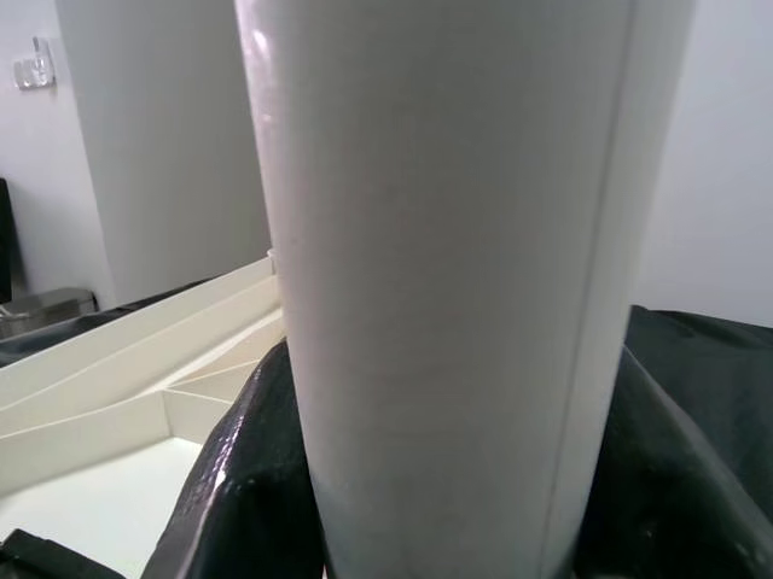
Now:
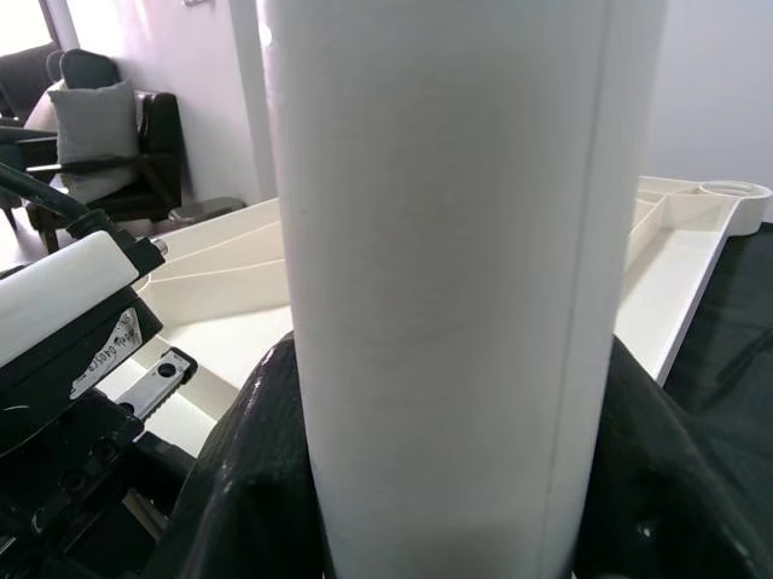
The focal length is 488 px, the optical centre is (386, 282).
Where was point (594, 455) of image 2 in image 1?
on the gripper
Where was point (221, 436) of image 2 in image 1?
on the gripper
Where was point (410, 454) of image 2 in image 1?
out of view
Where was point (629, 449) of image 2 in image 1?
on the gripper
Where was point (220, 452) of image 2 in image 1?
on the gripper
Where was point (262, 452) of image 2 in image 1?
on the gripper
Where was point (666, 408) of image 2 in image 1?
on the gripper
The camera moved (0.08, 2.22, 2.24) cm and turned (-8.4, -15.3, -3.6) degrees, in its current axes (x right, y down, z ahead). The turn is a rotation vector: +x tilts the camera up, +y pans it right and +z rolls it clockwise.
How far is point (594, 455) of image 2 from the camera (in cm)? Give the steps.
In image 1: it moves with the camera, so can't triangulate
Depth by eye ≈ 6.0 cm
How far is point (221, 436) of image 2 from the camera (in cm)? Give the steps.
In image 1: it moves with the camera, so can't triangulate
Depth by eye ≈ 6.1 cm
